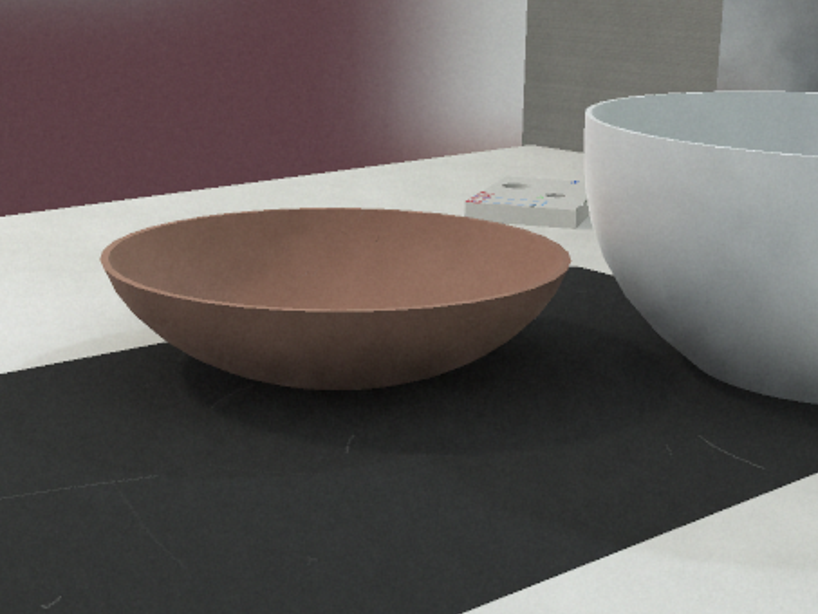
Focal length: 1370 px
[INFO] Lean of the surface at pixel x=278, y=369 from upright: 51 deg
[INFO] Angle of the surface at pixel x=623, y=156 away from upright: 1 deg
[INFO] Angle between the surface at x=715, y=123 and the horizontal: 87 deg
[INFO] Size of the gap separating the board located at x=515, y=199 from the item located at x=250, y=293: 20.1cm
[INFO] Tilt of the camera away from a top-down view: 75 deg
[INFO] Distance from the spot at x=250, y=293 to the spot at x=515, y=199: 27.5cm
